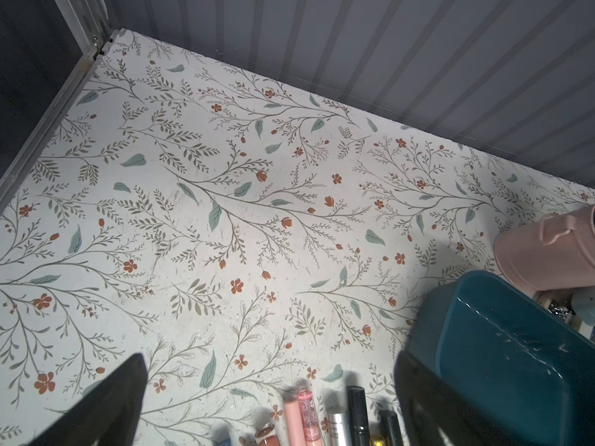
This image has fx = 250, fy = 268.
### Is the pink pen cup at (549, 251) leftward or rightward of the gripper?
right

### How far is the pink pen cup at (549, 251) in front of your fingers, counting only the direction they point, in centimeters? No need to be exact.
21

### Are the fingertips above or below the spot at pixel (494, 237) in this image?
Below

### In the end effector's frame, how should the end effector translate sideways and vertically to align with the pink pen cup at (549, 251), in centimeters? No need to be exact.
right 36 and down 9

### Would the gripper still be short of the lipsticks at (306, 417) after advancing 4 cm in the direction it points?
Yes

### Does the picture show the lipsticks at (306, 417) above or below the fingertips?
Below

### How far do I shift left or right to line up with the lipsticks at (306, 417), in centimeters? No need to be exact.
right 4

